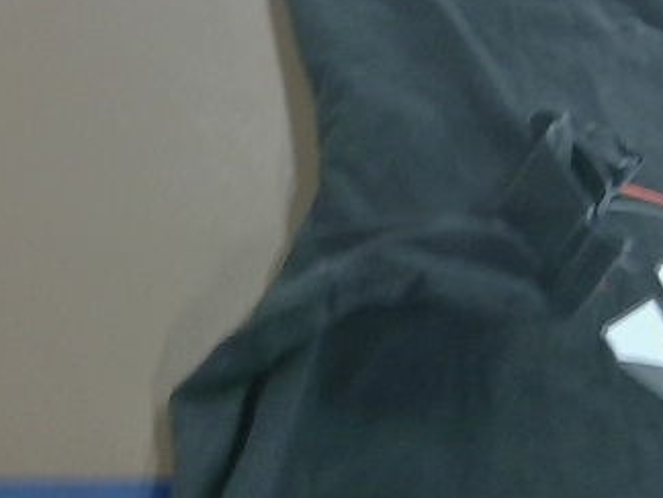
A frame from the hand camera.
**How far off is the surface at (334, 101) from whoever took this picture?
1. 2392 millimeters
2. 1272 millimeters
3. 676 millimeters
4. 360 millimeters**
4

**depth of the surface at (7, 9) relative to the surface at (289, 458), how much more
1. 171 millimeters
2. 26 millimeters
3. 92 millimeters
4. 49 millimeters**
4

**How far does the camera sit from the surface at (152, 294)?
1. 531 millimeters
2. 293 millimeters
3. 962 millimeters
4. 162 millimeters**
2

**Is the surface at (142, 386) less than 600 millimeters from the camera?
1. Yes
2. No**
1

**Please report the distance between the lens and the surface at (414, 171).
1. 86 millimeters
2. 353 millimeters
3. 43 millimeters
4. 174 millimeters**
2

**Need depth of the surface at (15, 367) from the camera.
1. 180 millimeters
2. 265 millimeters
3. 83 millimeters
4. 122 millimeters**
2

